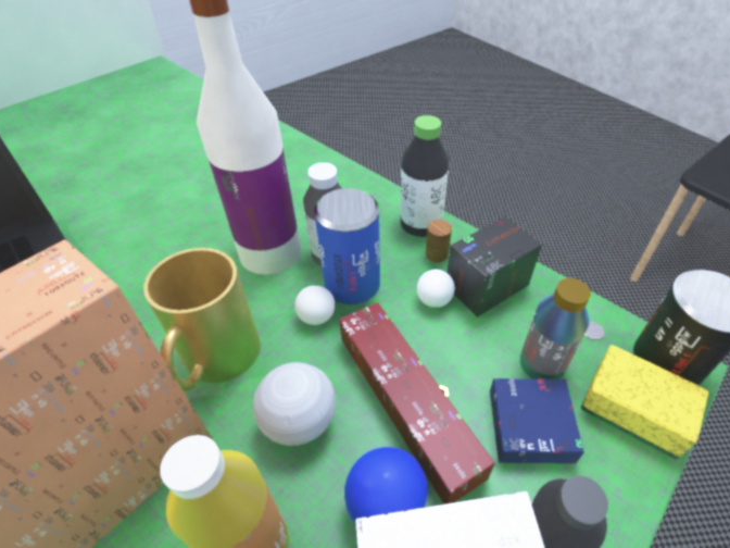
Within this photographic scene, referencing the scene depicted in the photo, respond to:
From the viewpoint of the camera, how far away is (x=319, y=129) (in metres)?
2.471

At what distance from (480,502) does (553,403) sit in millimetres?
225

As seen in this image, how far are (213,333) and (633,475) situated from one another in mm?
401

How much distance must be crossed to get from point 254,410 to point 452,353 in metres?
0.209

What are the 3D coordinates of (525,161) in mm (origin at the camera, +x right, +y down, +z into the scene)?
(767, -538, 2253)

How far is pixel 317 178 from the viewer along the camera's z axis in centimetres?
52.3

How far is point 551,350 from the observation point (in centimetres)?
44.6

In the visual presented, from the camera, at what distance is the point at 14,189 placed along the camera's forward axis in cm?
63.5

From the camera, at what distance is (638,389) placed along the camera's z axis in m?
0.430

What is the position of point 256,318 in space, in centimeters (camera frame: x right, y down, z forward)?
(-11.9, 4.9, 55.8)

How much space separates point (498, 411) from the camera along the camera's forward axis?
0.439 metres

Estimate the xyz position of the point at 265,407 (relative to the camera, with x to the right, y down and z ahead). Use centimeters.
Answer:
(-8.2, 11.1, 41.5)

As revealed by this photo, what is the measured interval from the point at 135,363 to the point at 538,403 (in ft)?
1.106

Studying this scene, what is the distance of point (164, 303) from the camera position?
47.7 cm

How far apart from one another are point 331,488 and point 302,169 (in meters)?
0.477

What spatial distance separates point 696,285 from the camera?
16.67 inches

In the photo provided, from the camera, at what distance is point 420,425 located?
0.420m
